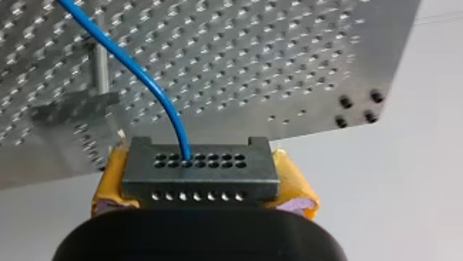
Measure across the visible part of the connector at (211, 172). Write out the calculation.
True span ≈ 4.1 cm
Opposite edges: (123, 172), (277, 172)
Span in the image = 277 - 123 = 154 px
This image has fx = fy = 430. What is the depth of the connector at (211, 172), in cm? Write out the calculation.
Depth = focal length · true span / span in the image = 430 · 4.1 / 154 = 11.4 cm
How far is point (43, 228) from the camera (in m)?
0.487
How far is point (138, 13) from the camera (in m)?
0.299
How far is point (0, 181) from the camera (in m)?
0.410
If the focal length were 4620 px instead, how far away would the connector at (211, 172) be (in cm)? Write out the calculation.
Depth = focal length · true span / span in the image = 4620 · 4.1 / 154 = 123.0 cm
